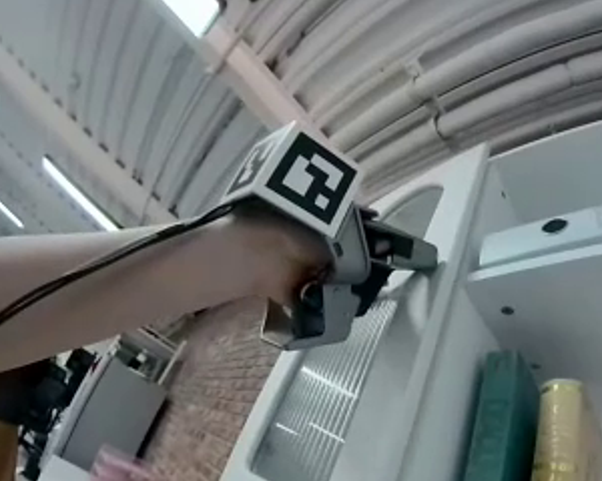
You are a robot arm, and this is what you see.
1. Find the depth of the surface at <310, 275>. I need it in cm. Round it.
about 25 cm
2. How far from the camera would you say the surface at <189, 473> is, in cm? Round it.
about 126 cm
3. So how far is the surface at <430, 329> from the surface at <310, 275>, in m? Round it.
about 0.12 m
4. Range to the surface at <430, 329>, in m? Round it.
about 0.26 m
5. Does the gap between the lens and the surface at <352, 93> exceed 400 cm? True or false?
false
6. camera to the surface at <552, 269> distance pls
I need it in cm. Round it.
about 23 cm
